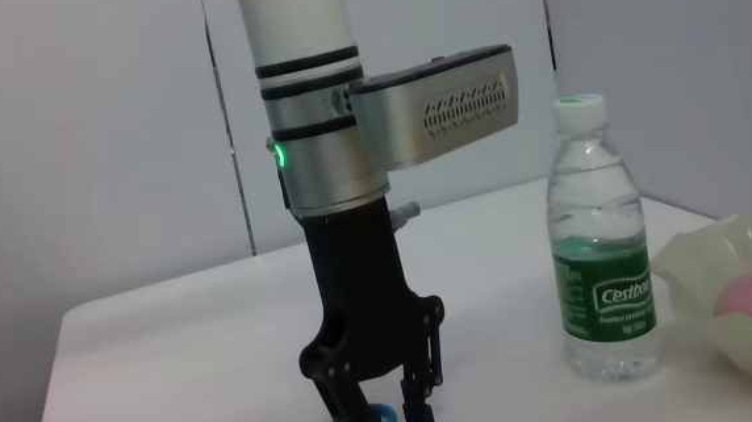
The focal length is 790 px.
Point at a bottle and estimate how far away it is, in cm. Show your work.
Pixel: (594, 211)
Edges: (581, 96), (614, 380)
Size in pixels = sqrt((614 - 581)^2 + (380 - 96)^2) = 286 px
Real size ≈ 17.9 cm
Depth = focal length * real size / size in pixels = 790 * 17.9 / 286 = 49.4 cm
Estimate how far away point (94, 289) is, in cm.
86.7
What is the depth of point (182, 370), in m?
0.638
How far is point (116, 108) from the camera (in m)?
0.857
